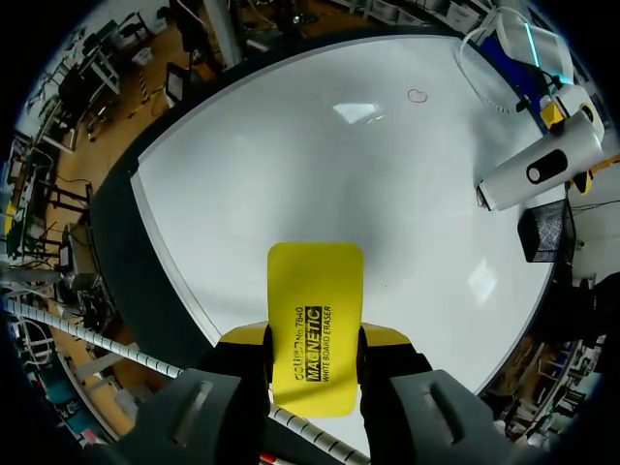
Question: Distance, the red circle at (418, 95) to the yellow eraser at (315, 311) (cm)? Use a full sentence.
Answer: The distance from the red circle at (418, 95) to the yellow eraser at (315, 311) is 30.1 cm.

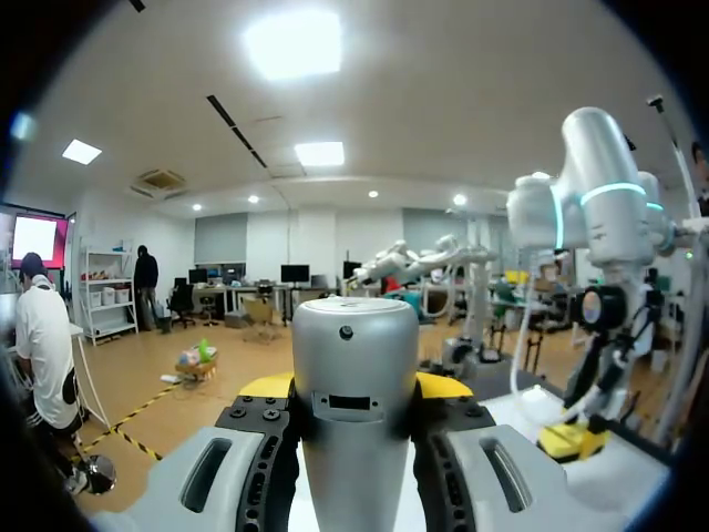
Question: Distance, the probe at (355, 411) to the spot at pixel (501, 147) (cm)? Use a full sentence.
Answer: The distance from the probe at (355, 411) to the spot at pixel (501, 147) is 333.7 cm.

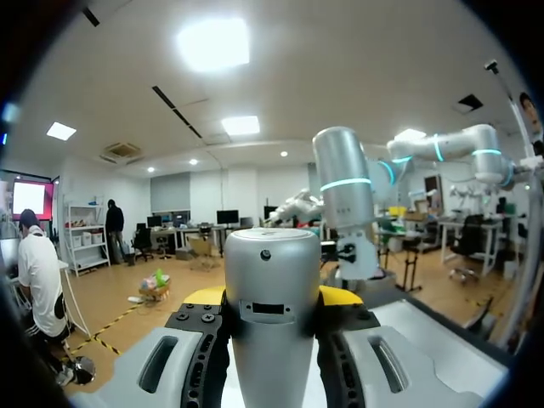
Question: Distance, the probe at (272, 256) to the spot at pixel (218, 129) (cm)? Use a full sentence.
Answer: The distance from the probe at (272, 256) to the spot at pixel (218, 129) is 340.1 cm.

